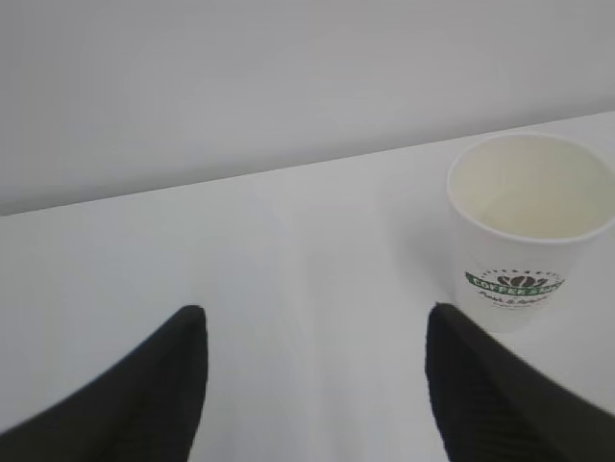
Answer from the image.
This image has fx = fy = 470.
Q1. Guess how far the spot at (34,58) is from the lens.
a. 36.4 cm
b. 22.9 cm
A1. a

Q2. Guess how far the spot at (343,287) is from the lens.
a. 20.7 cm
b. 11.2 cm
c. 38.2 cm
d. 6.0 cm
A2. c

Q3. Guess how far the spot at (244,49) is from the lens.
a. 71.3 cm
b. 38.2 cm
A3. b

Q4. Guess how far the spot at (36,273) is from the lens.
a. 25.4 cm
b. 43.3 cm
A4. b

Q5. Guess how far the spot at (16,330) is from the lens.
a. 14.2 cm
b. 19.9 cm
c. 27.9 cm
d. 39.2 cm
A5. d

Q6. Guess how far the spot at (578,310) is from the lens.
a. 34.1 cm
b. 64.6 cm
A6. a

